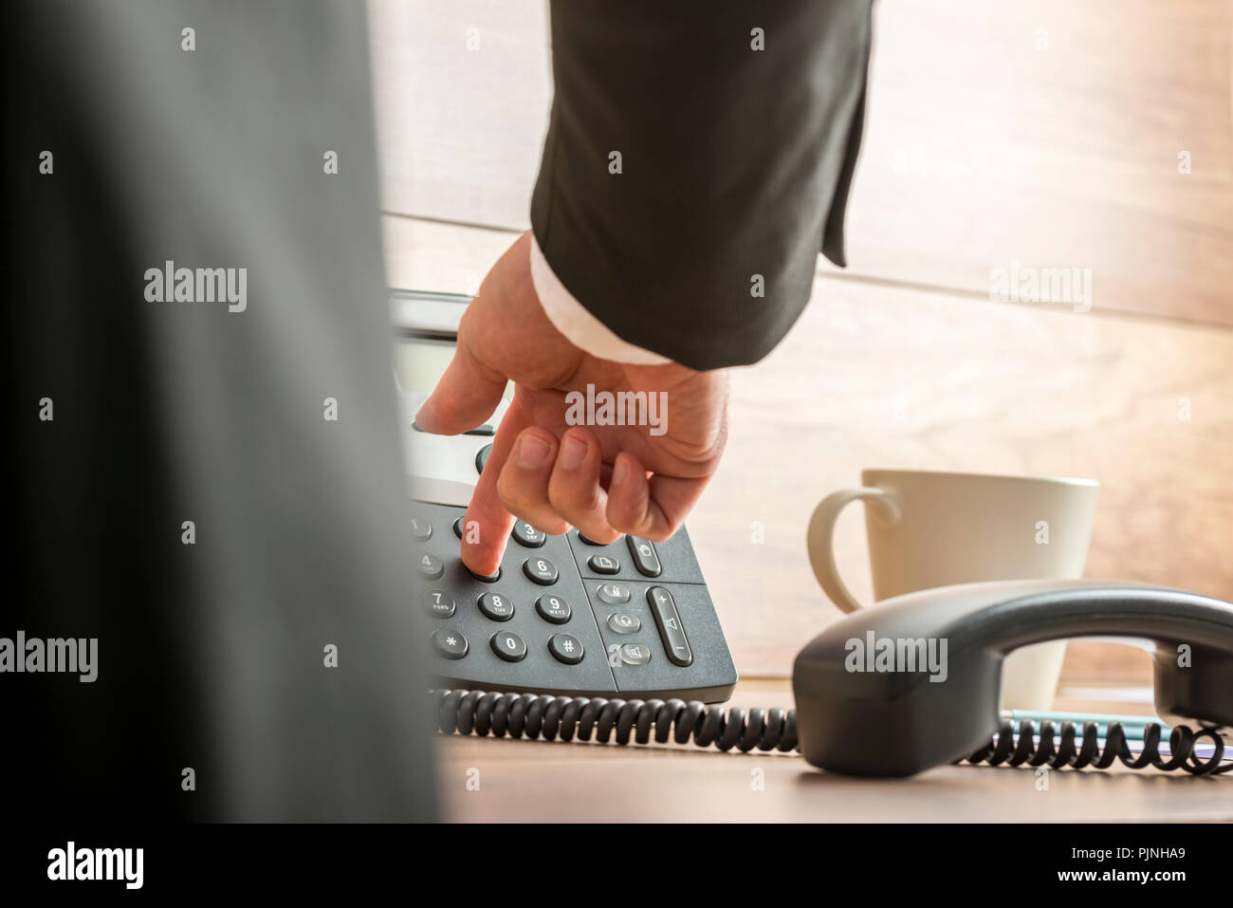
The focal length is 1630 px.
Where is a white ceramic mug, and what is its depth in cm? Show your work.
Location: (966, 546)
Edge pixels: (818, 508), (1079, 576)
Span in the image = sqrt((1079 - 818)^2 + (576 - 508)^2) = 270 px
True span ≈ 11.5 cm
Depth = focal length * true span / span in the image = 1630 * 11.5 / 270 = 69.4 cm
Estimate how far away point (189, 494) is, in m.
0.344
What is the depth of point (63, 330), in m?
0.343
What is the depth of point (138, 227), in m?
0.345
